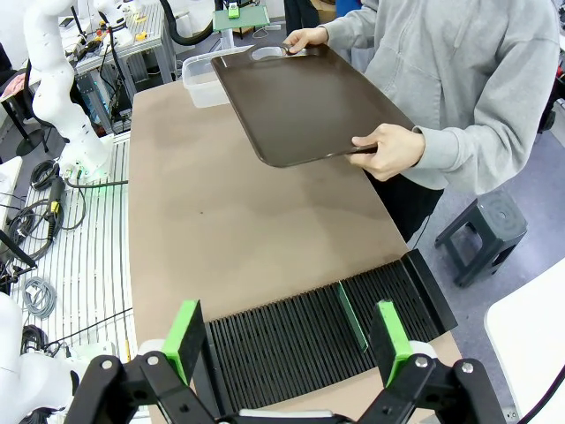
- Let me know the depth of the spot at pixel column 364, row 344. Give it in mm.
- 511 mm
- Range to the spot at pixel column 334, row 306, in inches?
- 22.4 in
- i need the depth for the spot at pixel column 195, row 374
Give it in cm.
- 47.9 cm
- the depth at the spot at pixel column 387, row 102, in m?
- 0.595 m
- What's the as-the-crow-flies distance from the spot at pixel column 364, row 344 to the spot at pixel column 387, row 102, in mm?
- 472 mm
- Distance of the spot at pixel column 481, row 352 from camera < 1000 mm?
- No
